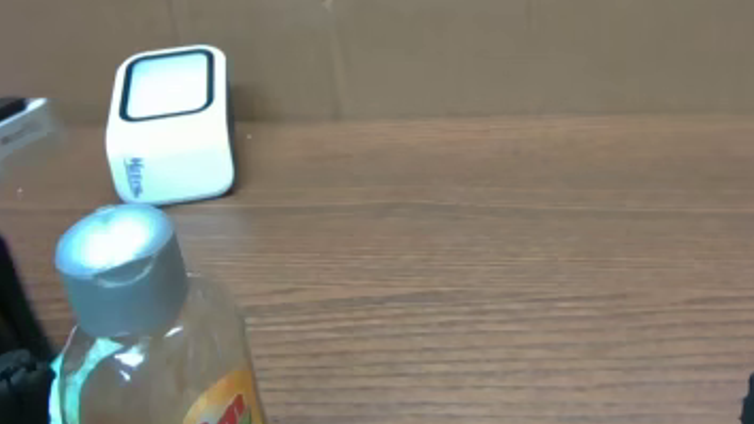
I'm trying to aim at the bottle located at (162, 418) — tell me the sideways and up/down shift. (Unit: centimetres) Round it.
left: 7 centimeters, down: 8 centimeters

Would moving the gripper 10 centimeters in its pointing direction leave it still before the bottle located at (162, 418)? (yes/no)
no

